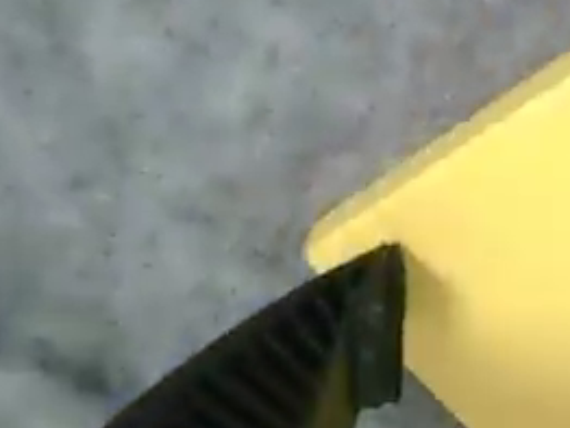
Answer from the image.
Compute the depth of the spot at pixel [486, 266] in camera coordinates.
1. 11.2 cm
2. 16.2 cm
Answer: 1
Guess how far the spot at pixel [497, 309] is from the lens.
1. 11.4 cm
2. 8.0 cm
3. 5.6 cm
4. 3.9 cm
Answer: 1
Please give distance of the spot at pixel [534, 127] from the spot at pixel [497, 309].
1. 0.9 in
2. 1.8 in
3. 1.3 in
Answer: 1
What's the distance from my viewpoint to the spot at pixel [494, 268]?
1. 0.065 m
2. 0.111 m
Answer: 2
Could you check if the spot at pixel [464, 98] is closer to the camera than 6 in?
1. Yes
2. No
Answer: 1
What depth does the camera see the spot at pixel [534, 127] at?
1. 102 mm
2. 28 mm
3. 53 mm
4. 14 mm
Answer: 1
